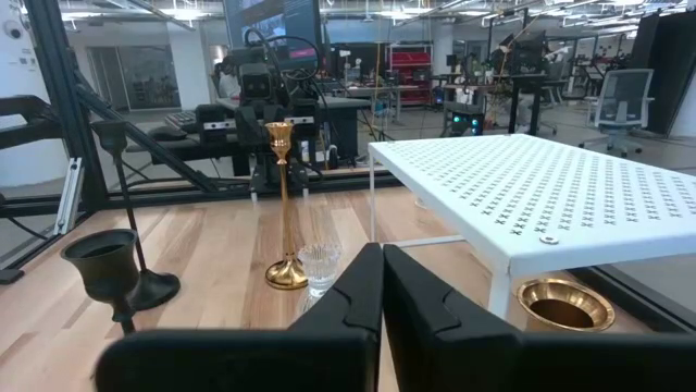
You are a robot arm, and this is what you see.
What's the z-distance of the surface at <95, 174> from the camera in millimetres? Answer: roughly 672 millimeters
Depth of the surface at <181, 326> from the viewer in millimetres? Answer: roughly 362 millimeters
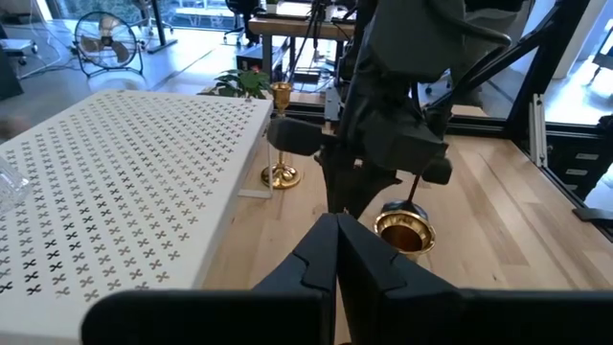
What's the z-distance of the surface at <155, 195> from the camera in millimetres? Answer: roughly 243 millimeters
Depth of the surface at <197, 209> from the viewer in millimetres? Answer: roughly 231 millimeters
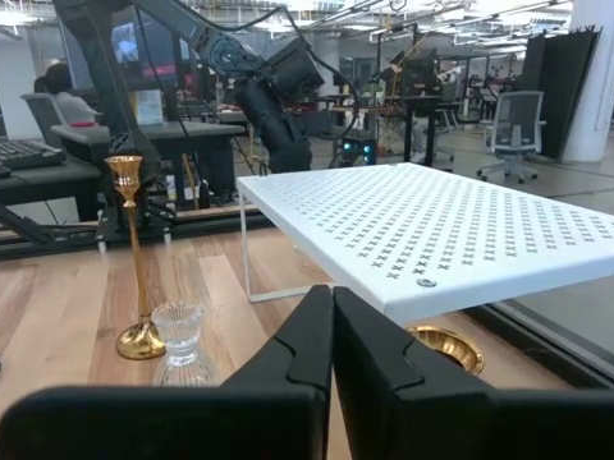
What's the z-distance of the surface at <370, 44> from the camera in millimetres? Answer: roughly 4409 millimeters
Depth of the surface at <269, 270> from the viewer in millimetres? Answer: roughly 593 millimeters
